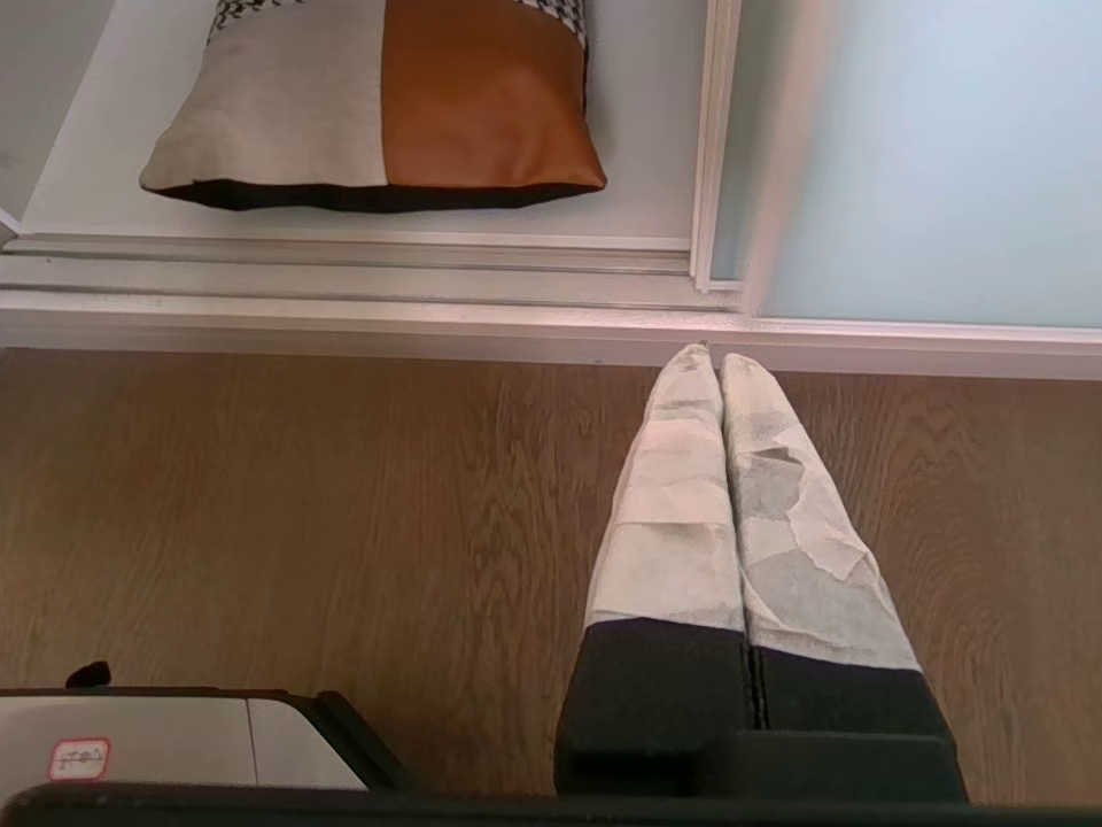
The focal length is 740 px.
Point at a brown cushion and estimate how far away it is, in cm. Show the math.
Position in the image: (373, 105)
Endpoints: (184, 106), (583, 106)
Apparent size = 583 - 184 = 399 px
Real size ≈ 36.5 cm
Depth = focal length × real size / apparent size = 740 × 36.5 / 399 = 67.7 cm
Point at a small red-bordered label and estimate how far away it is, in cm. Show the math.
Position in the image: (83, 754)
Endpoints: (49, 759), (108, 759)
Apparent size = 108 - 49 = 59 px
Real size ≈ 3.4 cm
Depth = focal length × real size / apparent size = 740 × 3.4 / 59 = 42.6 cm
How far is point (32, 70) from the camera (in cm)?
77.9
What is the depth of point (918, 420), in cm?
77.6
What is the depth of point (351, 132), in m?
0.68
